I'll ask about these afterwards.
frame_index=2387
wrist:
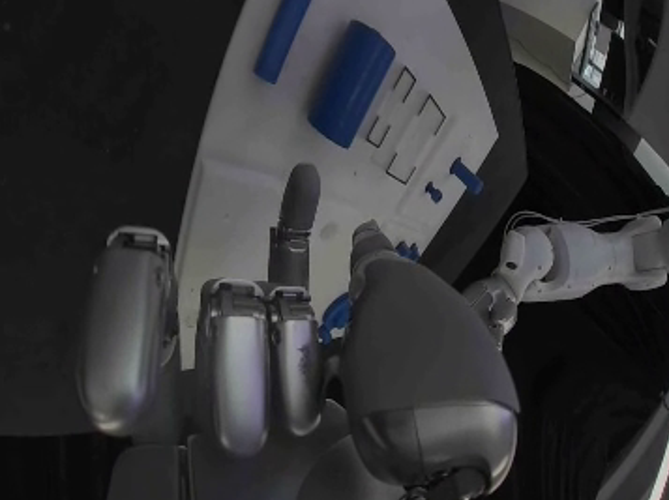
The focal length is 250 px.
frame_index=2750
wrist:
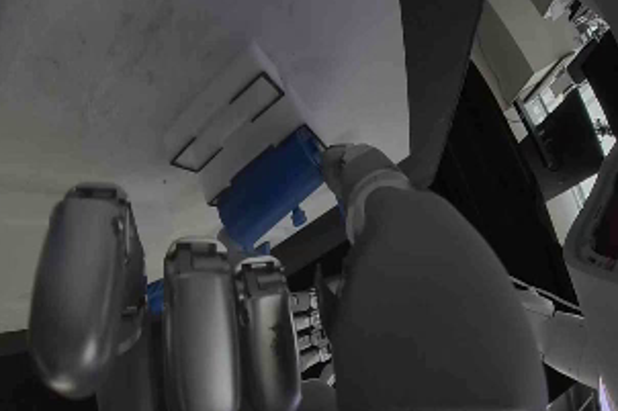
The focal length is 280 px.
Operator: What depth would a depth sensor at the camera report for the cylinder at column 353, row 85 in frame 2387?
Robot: Approx. 5.2 in.
